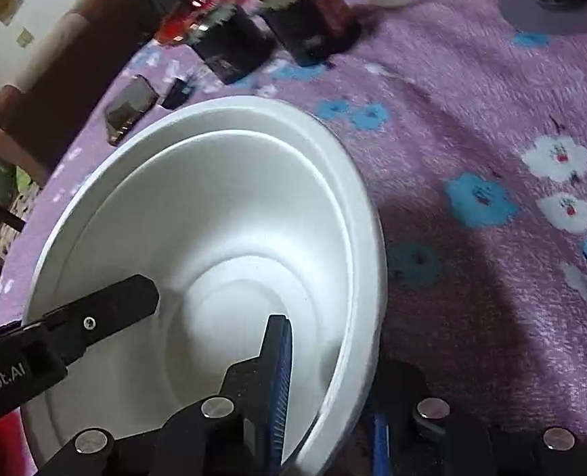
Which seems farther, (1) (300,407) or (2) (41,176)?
(2) (41,176)

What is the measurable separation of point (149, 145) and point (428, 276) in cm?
12.5

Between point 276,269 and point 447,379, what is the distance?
0.077 m

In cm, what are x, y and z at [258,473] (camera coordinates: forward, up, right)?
(6.8, -4.4, -0.7)

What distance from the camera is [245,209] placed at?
0.549ft

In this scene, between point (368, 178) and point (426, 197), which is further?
point (368, 178)

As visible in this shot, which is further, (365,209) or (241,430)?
(365,209)

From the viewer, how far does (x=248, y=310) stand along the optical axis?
16.6cm

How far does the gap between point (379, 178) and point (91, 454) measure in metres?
0.163

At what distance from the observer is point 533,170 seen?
0.145 meters

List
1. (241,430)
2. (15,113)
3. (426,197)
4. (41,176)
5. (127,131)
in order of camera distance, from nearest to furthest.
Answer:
(241,430), (426,197), (127,131), (15,113), (41,176)

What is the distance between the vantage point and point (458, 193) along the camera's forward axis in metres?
0.157

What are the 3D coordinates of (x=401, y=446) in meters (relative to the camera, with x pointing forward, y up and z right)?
(0.072, -0.041, 0.020)

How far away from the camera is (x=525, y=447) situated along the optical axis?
66 mm

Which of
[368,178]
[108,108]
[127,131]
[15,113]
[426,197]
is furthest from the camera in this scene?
[15,113]

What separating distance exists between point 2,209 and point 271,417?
42.06 inches

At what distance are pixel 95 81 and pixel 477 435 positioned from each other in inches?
66.11

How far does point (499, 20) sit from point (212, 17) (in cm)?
23.5

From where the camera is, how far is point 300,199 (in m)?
0.142

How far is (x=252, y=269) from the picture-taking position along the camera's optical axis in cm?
17.1

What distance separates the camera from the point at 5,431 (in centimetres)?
27.7

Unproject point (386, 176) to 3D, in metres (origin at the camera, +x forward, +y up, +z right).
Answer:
(0.187, 0.028, 0.043)

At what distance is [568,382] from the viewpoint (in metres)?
0.100
